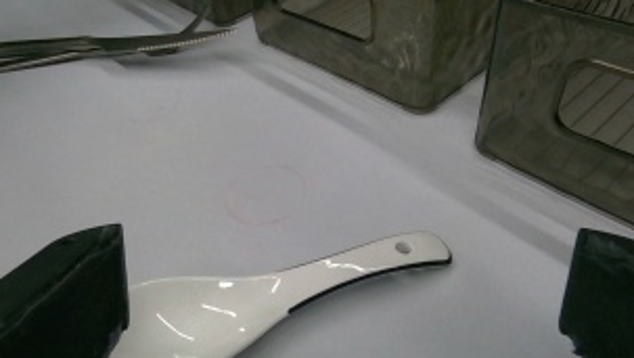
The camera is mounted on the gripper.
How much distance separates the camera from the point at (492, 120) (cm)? The point at (492, 120) sits about 20.6 cm away.
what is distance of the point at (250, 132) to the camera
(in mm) Its depth is about 254 mm.
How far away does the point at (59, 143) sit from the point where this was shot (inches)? It's roughly 10.5 in from the lens.
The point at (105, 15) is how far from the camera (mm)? About 397 mm.
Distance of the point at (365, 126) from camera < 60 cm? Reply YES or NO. YES
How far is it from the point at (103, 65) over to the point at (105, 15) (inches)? 3.7 in
